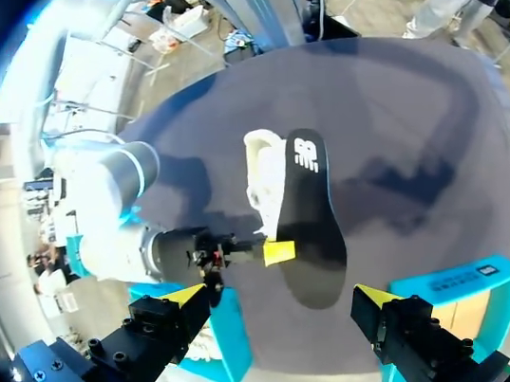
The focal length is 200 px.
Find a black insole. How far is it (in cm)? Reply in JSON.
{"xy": [313, 276], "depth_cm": 24.8}
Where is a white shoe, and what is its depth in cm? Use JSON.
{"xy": [265, 146], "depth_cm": 37.3}
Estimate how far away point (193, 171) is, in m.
0.529
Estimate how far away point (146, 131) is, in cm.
58.5
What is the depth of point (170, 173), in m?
0.557
